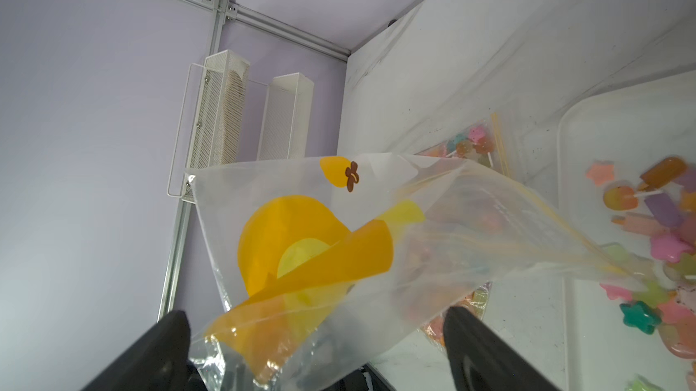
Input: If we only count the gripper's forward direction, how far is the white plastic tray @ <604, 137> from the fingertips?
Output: approximately 20.7 cm
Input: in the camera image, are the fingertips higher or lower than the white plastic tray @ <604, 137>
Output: lower
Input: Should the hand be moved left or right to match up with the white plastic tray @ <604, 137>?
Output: right
